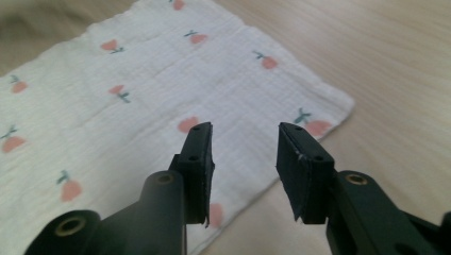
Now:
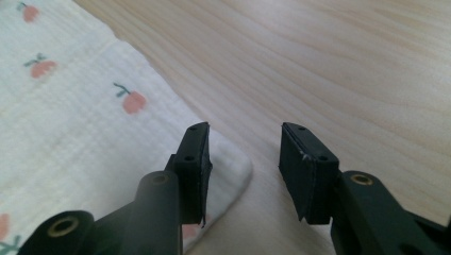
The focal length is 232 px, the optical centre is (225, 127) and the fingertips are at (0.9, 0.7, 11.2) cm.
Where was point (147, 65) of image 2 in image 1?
[274, 42]
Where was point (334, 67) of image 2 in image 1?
[404, 54]
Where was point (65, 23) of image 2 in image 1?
[206, 13]
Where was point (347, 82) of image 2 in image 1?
[414, 64]
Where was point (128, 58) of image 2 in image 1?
[259, 37]
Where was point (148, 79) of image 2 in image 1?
[277, 50]
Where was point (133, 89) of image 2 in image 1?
[268, 55]
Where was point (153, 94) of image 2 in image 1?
[282, 59]
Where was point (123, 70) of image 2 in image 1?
[258, 44]
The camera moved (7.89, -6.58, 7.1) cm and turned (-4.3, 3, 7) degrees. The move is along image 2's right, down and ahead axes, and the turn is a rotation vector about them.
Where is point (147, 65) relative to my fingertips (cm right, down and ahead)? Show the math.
In image 1: (274, 42)
Lens distortion: small
Corrected for the turn = (274, 42) rotated by (4.3, -3, -7) degrees = (251, 18)
Parallax in x = 251 − 147 = 104 px
Pixels from centre = 251 − 225 = 26 px
Depth = (focal length × move right − pixels from centre × move ahead) ÷ parallax = (232 × 7.89 − 26 × 7.1) ÷ 104 = (1830.48 − 184.6) ÷ 104 = 1645.88 ÷ 104 = 15.8 cm
Right of the camera = (x − centre x) × depth ÷ focal length = (147 − 225) × 15.8 ÷ 232 = -5.3 cm
Down from the camera = (y − centre y) × depth ÷ focal length = (65 − 127) × 15.8 ÷ 232 = -4.2 cm
From the fingertips = (right, down, depth) − fingertips = (-5.3, -4.2, 15.8) − (0.9, 0.7, 11.2) = (-6.2, -4.9, 4.6) cm
Between the fingers? no
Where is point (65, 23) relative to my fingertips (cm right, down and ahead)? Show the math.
In image 1: (206, 13)
Lens distortion: small
Corrected for the turn = (206, 13) rotated by (4.3, -3, -7) degrees = (177, -6)
Parallax in x = 177 − 65 = 112 px
Pixels from centre = 177 − 225 = -48 px
Depth = (focal length × move right − pixels from centre × move ahead) ÷ parallax = (232 × 7.89 − (-48) × 7.1) ÷ 112 = (1830.48 − (-340.8)) ÷ 112 = 2171.28 ÷ 112 = 19.4 cm
Right of the camera ≈ -13.5 cm
Down from the camera ≈ -8.8 cm
From the fingertips = (right, down, depth) − fingertips = (-13.5, -8.8, 19.4) − (0.9, 0.7, 11.2) = (-14.4, -9.5, 8.2) cm
Between the fingers? no
